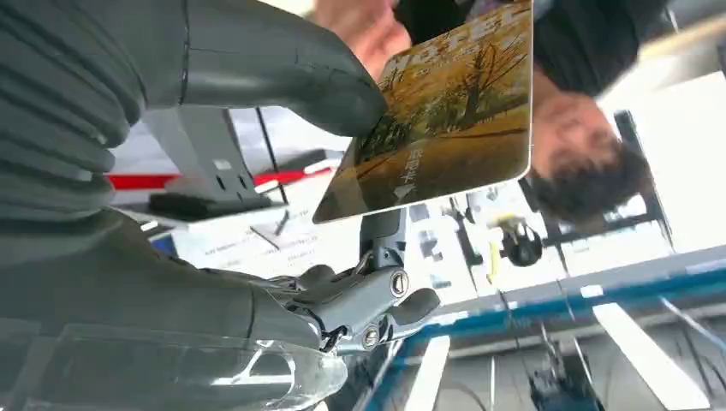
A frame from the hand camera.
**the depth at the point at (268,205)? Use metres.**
1.28 m.

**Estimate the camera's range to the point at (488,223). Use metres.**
1.78 m.

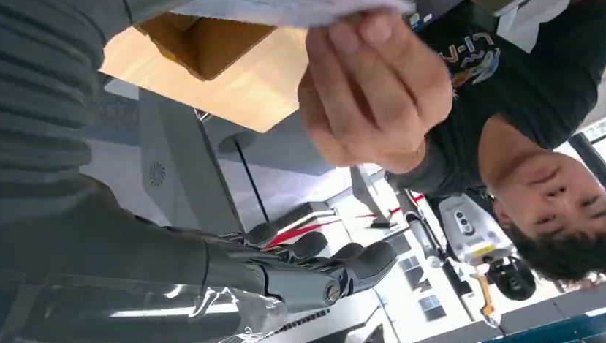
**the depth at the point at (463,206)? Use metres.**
1.60 m.

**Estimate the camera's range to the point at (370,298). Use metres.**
4.36 m.

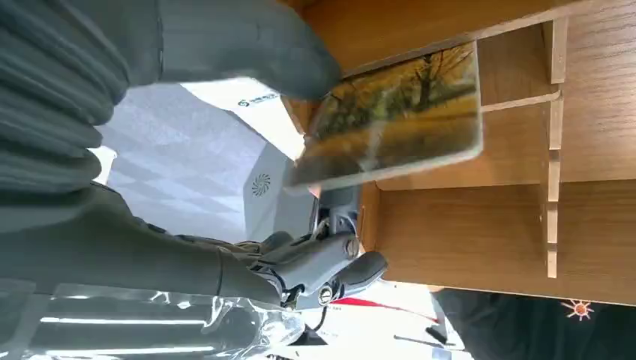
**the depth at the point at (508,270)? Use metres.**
0.17 m.

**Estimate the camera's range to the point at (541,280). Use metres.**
0.16 m.

